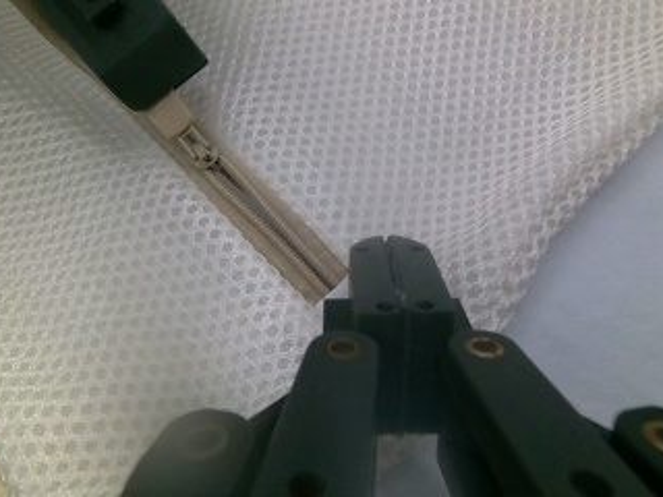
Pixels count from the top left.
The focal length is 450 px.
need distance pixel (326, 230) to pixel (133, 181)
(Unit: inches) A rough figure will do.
2 in.
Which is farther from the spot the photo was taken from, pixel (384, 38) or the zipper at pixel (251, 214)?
Pixel (384, 38).
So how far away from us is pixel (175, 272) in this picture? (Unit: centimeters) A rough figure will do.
10 cm.
